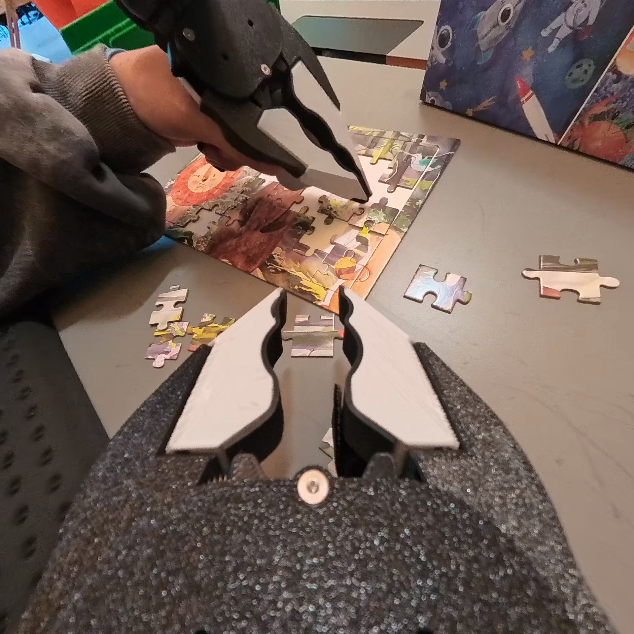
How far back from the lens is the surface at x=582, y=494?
129 mm or so.
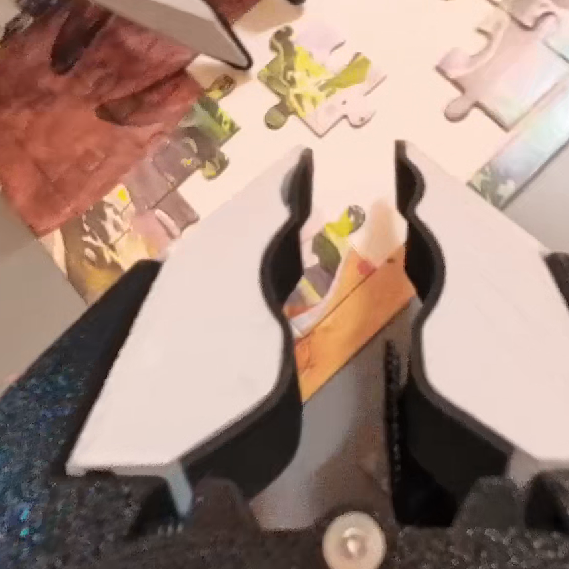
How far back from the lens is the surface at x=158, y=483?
68 mm or so.
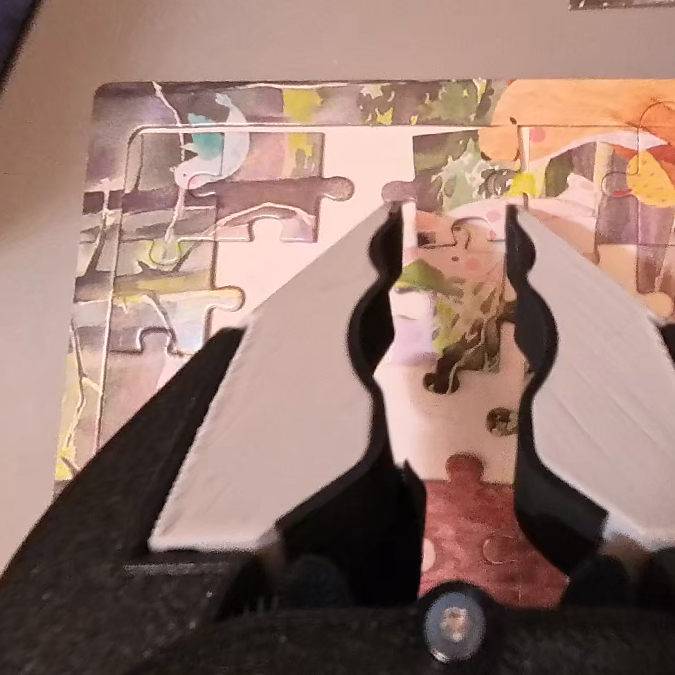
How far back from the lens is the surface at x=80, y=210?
195 mm or so.
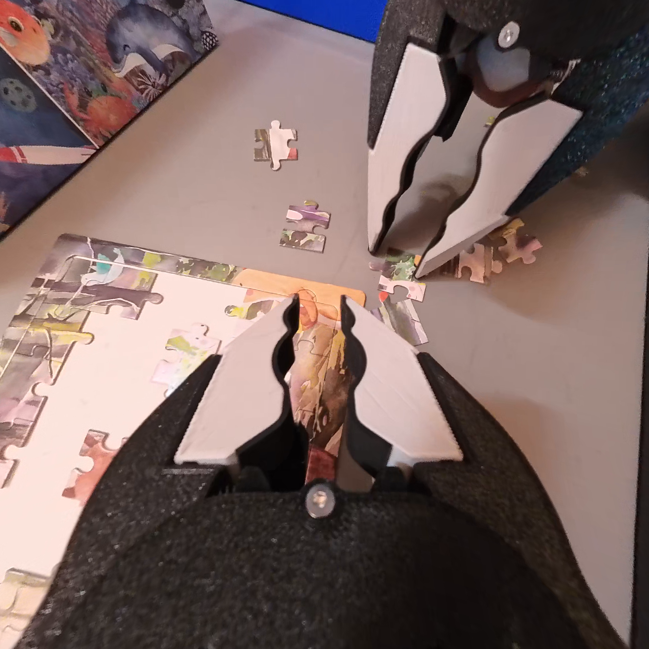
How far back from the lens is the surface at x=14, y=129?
173 mm or so.
